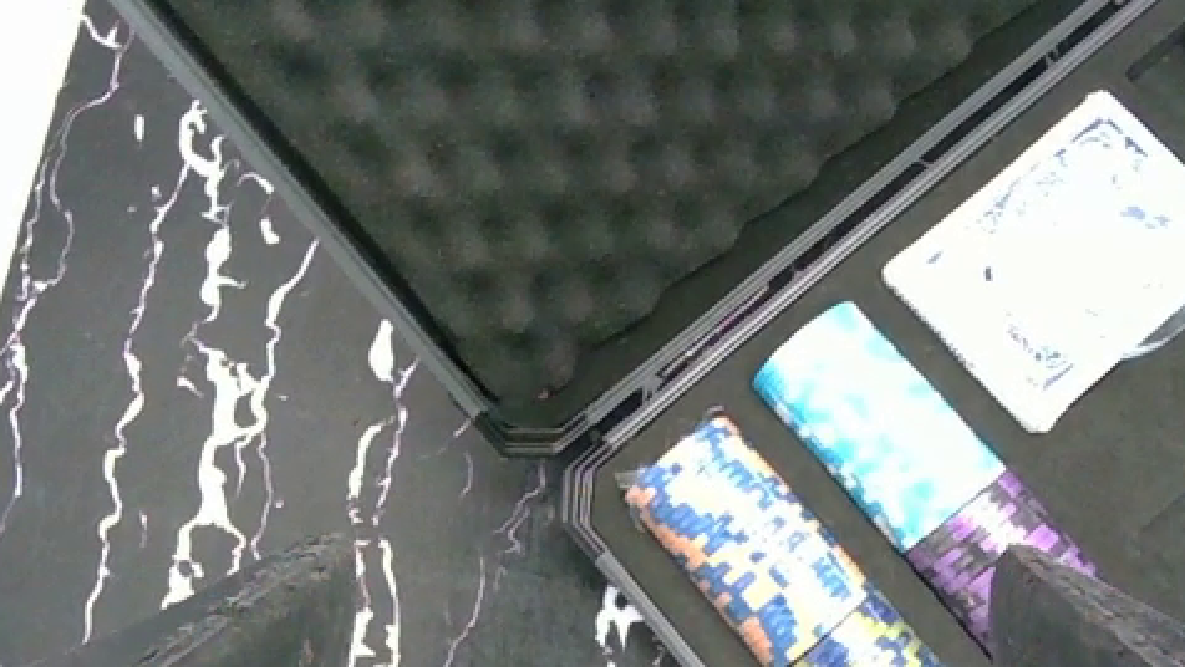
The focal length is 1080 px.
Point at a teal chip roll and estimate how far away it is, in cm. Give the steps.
Pixel: (847, 391)
Endpoints: (795, 333), (955, 511)
Apparent size = √((955 - 795)² + (511 - 333)²) = 239 px
Actual size ≈ 6.8 cm
Depth = focal length × actual size / apparent size = 1080 × 6.8 / 239 = 30.7 cm
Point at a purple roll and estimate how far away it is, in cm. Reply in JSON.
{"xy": [964, 576], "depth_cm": 29.8}
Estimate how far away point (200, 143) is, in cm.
40.5
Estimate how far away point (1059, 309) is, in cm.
31.6
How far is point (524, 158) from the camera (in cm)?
29.9
